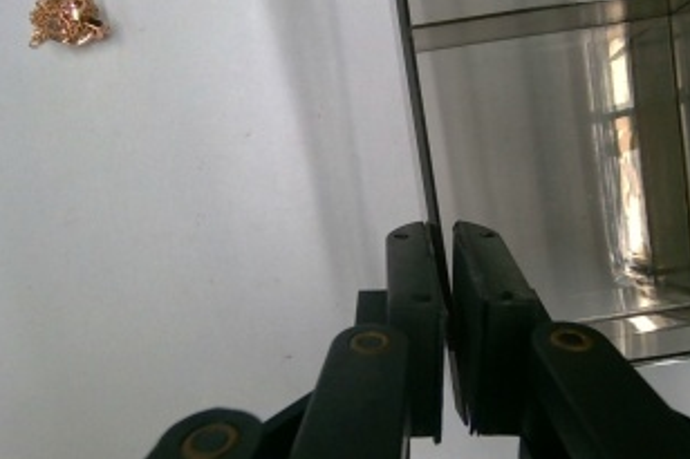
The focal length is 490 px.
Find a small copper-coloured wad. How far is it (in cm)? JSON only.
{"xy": [63, 19], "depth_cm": 14.4}
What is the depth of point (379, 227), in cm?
15.5
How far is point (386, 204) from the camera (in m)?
0.155
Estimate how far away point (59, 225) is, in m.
0.150
